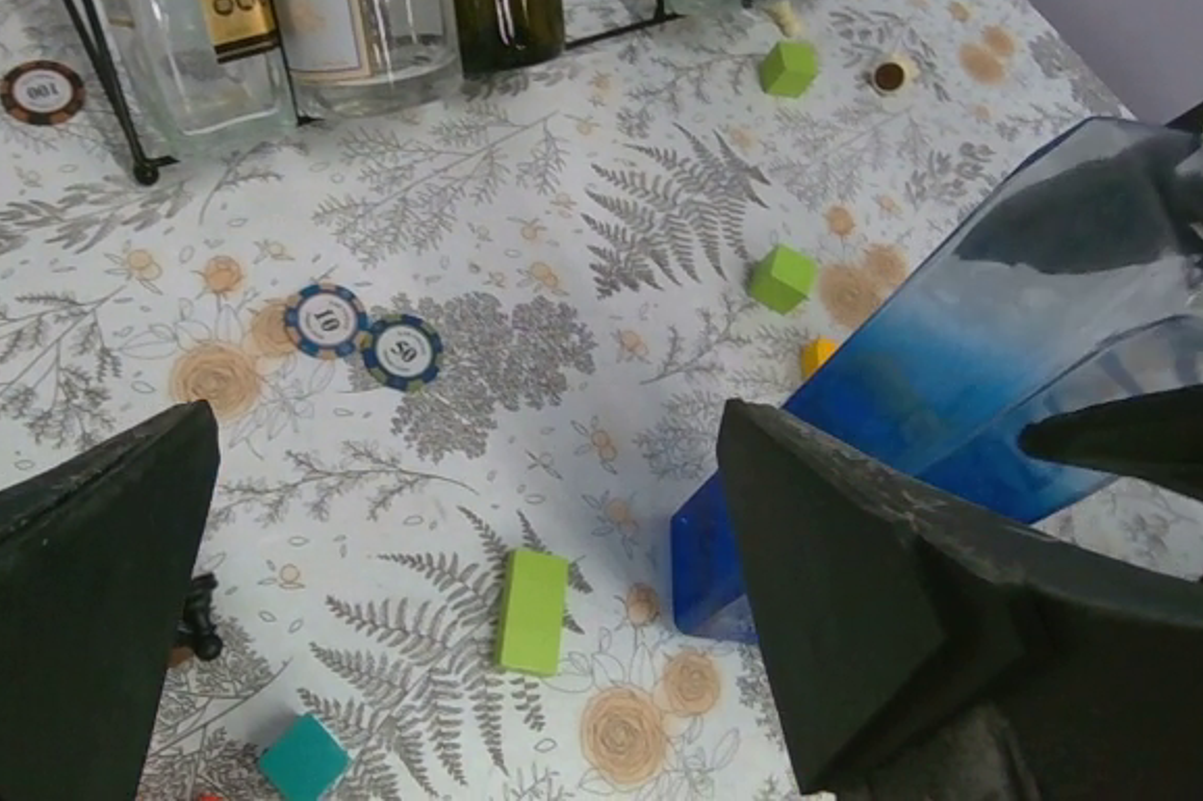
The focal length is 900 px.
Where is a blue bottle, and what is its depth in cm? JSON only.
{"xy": [1141, 275], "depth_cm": 20.0}
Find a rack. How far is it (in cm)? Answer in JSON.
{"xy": [111, 82], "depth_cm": 41.5}
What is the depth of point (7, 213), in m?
0.42
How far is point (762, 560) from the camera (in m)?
0.13
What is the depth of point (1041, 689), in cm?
6.8
